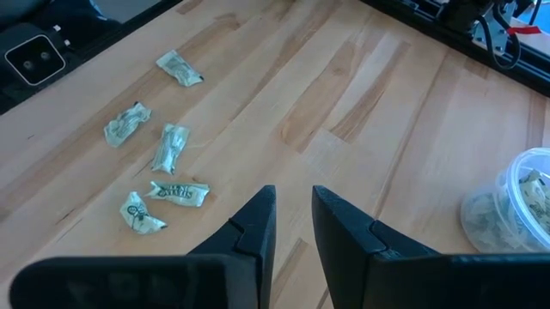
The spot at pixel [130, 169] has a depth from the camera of 27.6 cm.
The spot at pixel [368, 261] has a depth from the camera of 6.3 cm.
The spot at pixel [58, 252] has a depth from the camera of 23.2 cm.
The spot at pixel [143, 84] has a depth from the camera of 32.7 cm.
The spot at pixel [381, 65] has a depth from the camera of 40.8 cm.
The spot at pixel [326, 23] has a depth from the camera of 43.7 cm.
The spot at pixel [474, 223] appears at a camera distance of 28.6 cm.
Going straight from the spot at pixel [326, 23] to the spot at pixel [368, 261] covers 44.2 cm.
